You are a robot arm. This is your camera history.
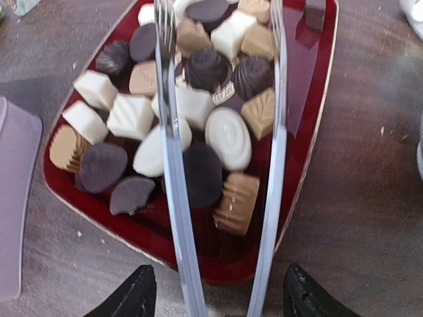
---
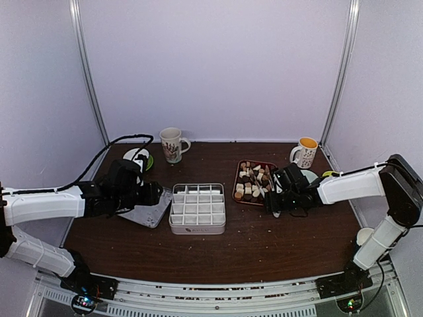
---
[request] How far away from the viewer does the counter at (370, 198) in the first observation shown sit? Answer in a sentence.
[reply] I'd say 12.0 centimetres.
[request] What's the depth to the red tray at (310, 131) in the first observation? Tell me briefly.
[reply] Estimated at 11.6 centimetres.
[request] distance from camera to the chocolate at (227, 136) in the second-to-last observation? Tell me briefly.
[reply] Maybe 12.1 centimetres.
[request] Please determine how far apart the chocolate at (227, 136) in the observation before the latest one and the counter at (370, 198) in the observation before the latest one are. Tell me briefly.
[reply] ~10.2 centimetres
